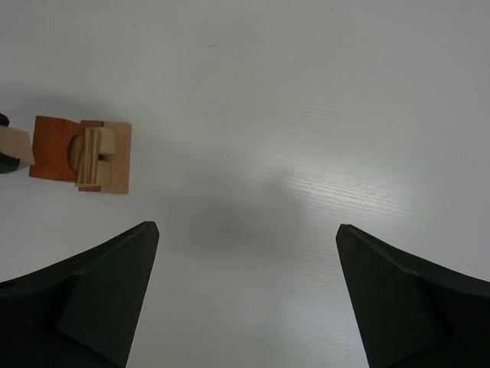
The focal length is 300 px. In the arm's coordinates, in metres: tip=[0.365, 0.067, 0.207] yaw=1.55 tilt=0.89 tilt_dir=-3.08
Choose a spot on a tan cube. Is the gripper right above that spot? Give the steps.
Tan cube: at (15, 148)
Where the gripper would land: (266, 211)
Gap right in the image ≈ -0.188 m
Gap up in the image ≈ 0.056 m
Image right, in the arm's axes = (cos(yaw), sin(yaw)) = (cos(1.55), sin(1.55)) = (0.021, 1.000)
Image up, in the arm's axes = (-sin(yaw), cos(yaw)) = (-1.000, 0.021)
Move = gap right * image right + gap up * image up = -0.188 * (0.021, 1.000) + 0.056 * (-1.000, 0.021) = (-0.060, -0.187) m
New position = tip + move = (0.365, 0.067) + (-0.060, -0.187) = (0.305, -0.120) m
Distance to move = sqrt((-0.060)^2 + (-0.187)^2) = 0.196 m
Lined up (within 0.02 m)? 0.196 >= 0.02, so no
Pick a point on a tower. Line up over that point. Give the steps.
Tower: at (80, 153)
Where the gripper would land: (266, 211)
Gap right in the image ≈ -0.189 m
Gap up in the image ≈ 0.063 m
Image right, in the arm's axes = (cos(yaw), sin(yaw)) = (cos(1.55), sin(1.55)) = (0.021, 1.000)
Image up, in the arm's axes = (-sin(yaw), cos(yaw)) = (-1.000, 0.021)
Move = gap right * image right + gap up * image up = -0.189 * (0.021, 1.000) + 0.063 * (-1.000, 0.021) = (-0.067, -0.188) m
New position = tip + move = (0.365, 0.067) + (-0.067, -0.188) = (0.298, -0.121) m
Distance to move = sqrt((-0.067)^2 + (-0.188)^2) = 0.200 m
Lined up before moving (within 0.02 m)? 0.200 >= 0.02, so no
